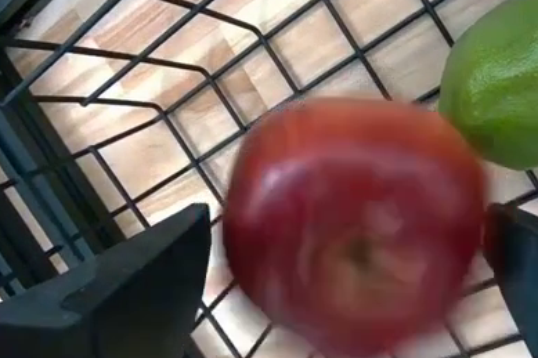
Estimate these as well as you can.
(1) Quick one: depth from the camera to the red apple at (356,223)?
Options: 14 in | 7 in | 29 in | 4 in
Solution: 4 in
